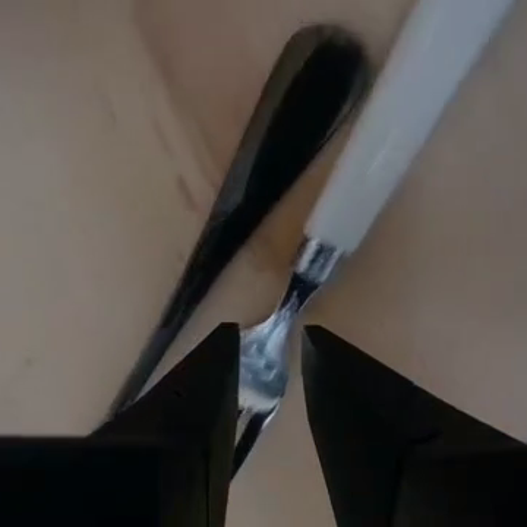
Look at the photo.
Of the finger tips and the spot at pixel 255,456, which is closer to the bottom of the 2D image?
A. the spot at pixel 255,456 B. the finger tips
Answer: A. the spot at pixel 255,456
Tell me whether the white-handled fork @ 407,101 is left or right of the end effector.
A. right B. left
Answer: A. right
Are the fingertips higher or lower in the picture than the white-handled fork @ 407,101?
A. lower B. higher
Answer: A. lower
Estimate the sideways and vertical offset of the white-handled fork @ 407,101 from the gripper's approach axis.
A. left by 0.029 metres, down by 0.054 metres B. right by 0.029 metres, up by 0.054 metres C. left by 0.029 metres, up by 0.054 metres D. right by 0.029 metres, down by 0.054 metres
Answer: B. right by 0.029 metres, up by 0.054 metres
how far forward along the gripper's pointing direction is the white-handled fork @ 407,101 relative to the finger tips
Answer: 0.017 metres
